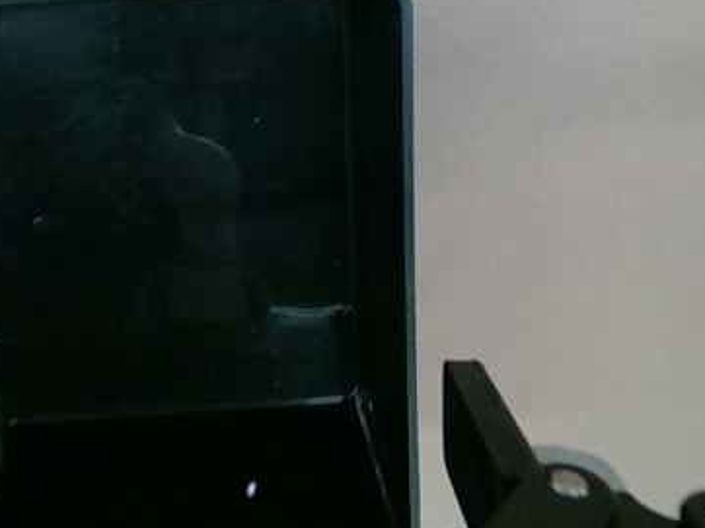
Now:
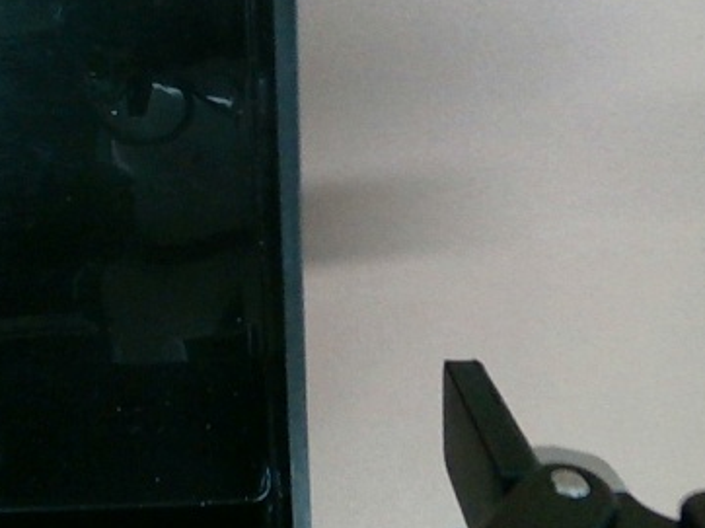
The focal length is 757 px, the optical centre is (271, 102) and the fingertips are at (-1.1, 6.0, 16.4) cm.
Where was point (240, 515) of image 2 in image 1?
[340, 411]
